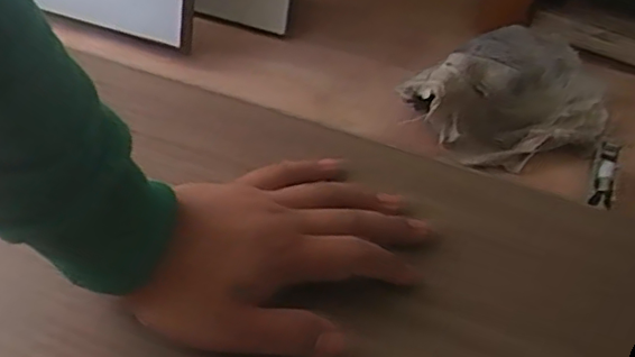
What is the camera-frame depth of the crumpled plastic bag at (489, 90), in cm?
50.3
